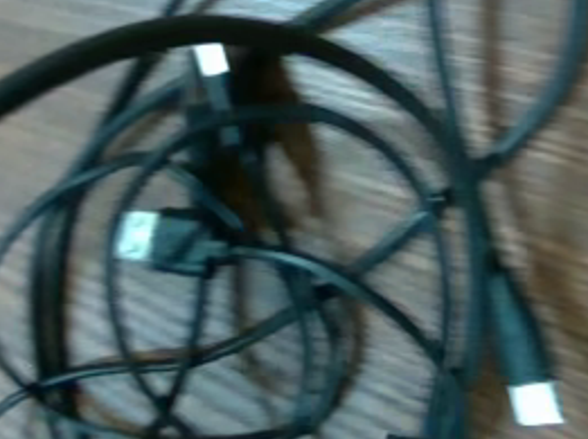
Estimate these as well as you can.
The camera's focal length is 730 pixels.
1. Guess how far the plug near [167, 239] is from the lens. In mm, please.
171
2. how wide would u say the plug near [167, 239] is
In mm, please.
15
